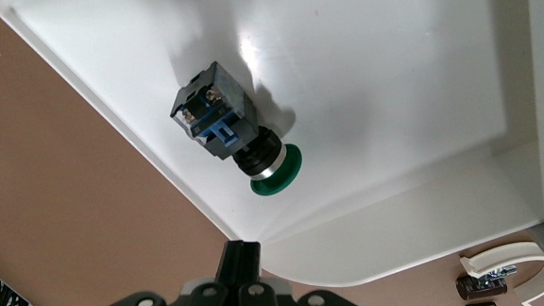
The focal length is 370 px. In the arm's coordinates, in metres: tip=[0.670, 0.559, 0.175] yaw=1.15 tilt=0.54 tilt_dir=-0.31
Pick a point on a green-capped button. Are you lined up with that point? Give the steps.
Green-capped button: pixel (235, 134)
Going straight down, the gripper lands at: (238, 166)
Offset right in the image ≈ -0.001 m
Offset up in the image ≈ 0.026 m
Image right, in the arm's axes = (cos(yaw), sin(yaw)) = (cos(1.15), sin(1.15)) = (0.408, 0.913)
Image up, in the arm's axes = (-sin(yaw), cos(yaw)) = (-0.913, 0.408)
Move = offset right * image right + offset up * image up = -0.001 * (0.408, 0.913) + 0.026 * (-0.913, 0.408) = (-0.024, 0.010) m
Target = tip + move = (0.670, 0.559) + (-0.024, 0.010) = (0.646, 0.569) m
Distance to move = sqrt((-0.024)^2 + 0.010^2) = 0.026 m
Lined up (within 0.02 m)? 0.026 >= 0.02, so no
